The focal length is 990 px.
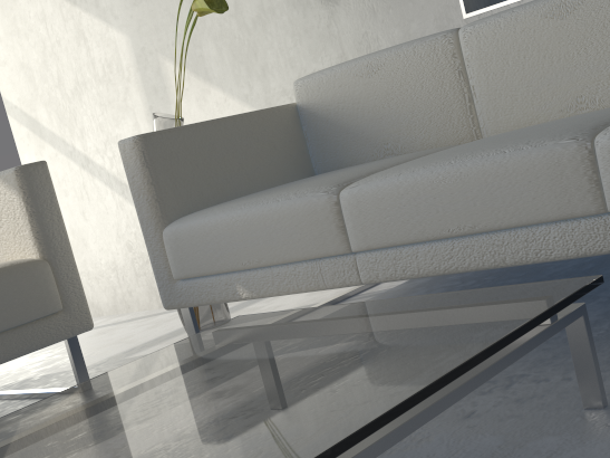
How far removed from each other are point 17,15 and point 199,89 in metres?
1.01

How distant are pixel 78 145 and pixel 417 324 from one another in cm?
280

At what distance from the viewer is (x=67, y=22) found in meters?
3.77

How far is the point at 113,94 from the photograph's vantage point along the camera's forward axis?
3.70 metres

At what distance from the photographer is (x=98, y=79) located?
374 cm

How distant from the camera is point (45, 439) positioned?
48.8 inches

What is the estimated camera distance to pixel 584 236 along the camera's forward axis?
67.7 inches

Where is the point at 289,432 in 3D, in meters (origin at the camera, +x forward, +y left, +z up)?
(0.99, 0.02, -0.20)

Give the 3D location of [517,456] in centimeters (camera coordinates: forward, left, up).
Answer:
(129, -28, -30)

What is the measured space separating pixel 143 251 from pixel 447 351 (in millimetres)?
2765

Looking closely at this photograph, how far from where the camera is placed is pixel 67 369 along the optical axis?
2955 mm

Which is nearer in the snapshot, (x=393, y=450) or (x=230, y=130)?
(x=393, y=450)

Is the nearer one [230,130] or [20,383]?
[230,130]

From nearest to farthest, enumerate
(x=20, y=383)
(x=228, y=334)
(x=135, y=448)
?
(x=135, y=448) < (x=228, y=334) < (x=20, y=383)

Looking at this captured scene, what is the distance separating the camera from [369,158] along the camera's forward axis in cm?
272

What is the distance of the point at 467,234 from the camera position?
1.86 m

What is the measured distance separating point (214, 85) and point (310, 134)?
65 cm

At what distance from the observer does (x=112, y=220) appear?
3880 millimetres

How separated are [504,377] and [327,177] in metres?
0.78

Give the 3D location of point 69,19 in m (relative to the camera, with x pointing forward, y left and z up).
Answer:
(3.76, 0.88, 0.78)

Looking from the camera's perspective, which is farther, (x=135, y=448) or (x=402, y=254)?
(x=402, y=254)

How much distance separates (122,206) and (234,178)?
130cm

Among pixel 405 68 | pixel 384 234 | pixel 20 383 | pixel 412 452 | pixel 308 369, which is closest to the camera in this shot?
pixel 308 369
